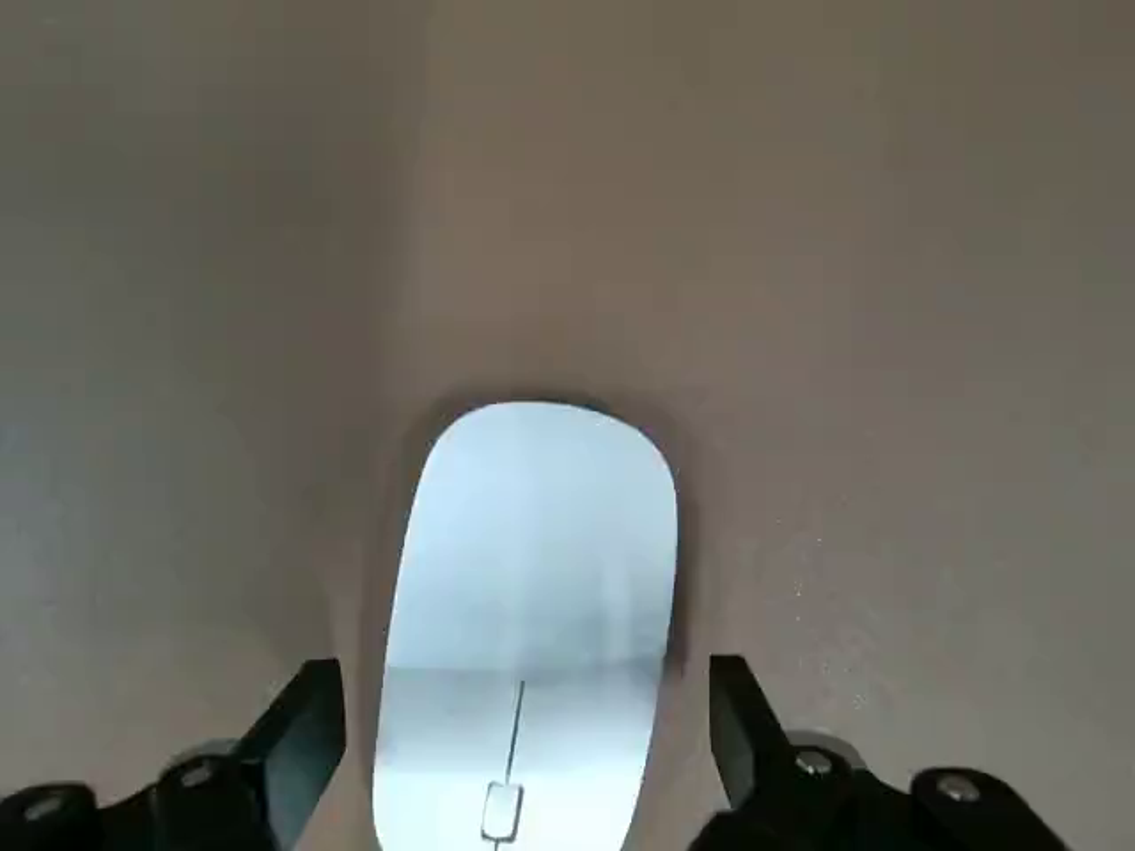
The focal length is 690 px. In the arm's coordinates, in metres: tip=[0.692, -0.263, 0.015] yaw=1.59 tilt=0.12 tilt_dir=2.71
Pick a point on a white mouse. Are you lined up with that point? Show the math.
White mouse: at (534, 594)
Where the gripper would land: (532, 668)
Gap right in the image ≈ 0.000 m
Gap up in the image ≈ 0.019 m
Image right, in the arm's axes = (cos(yaw), sin(yaw)) = (cos(1.59), sin(1.59)) = (-0.019, 1.000)
Image up, in the arm's axes = (-sin(yaw), cos(yaw)) = (-1.000, -0.019)
Move = gap right * image right + gap up * image up = 0.000 * (-0.019, 1.000) + 0.019 * (-1.000, -0.019) = (-0.019, 0.000) m
New position = tip + move = (0.692, -0.263) + (-0.019, 0.000) = (0.673, -0.263) m
Distance to move = sqrt((-0.019)^2 + 0.000^2) = 0.019 m
Lined up (within 0.02 m)? 0.019 < 0.02, so yes
